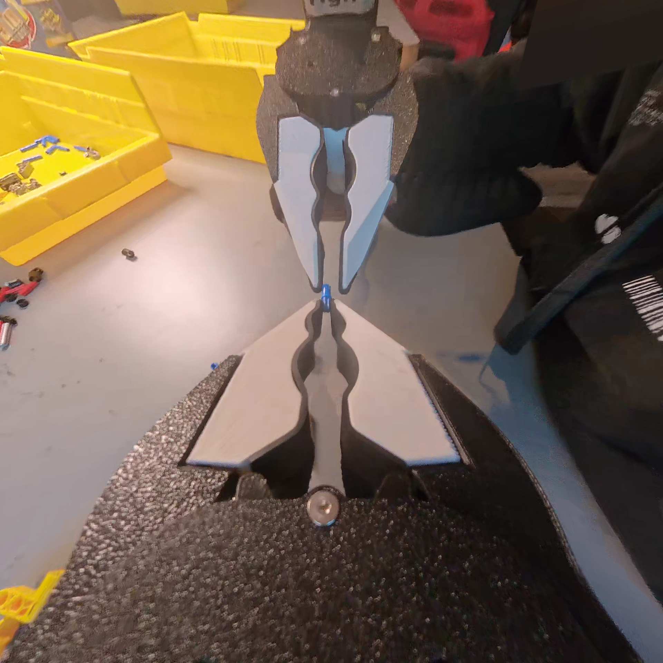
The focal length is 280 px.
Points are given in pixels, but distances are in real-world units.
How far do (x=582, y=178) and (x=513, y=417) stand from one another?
1.125ft

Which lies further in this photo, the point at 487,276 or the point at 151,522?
the point at 487,276

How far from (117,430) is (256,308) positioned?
12.6 centimetres

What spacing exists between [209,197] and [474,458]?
14.78 inches

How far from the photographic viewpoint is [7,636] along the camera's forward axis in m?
0.120

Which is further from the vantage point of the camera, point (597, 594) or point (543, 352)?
point (543, 352)

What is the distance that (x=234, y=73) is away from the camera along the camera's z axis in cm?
29.2

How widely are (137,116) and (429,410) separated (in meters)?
0.427

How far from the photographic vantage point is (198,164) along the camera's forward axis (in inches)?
14.84

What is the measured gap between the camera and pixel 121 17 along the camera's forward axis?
2.120 ft

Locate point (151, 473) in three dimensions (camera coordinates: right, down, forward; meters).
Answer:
(-0.040, 0.031, 0.061)

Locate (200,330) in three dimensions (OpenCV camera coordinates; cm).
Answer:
(-10.6, -0.1, 22.5)

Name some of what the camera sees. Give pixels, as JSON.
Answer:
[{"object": "blue pin", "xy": [325, 296]}]

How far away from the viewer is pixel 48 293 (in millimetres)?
251

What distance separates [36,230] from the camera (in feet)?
0.841

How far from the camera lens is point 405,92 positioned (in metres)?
0.157

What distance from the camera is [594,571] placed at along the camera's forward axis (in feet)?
0.453

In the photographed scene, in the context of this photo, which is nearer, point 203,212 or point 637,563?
point 637,563
